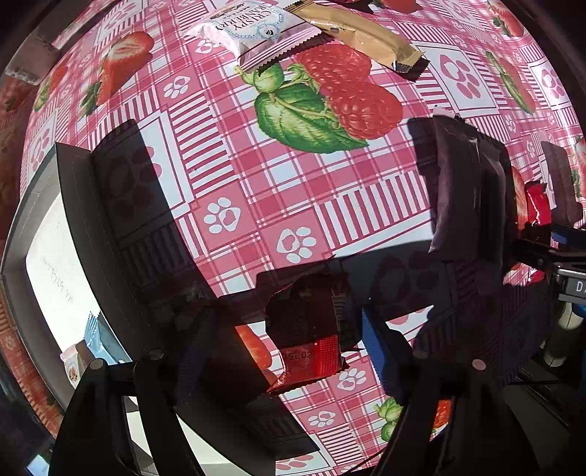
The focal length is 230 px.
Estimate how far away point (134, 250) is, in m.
0.11
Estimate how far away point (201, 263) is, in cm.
11.4
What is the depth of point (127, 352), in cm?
8.1
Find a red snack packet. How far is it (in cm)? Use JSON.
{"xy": [302, 326], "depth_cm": 9.5}
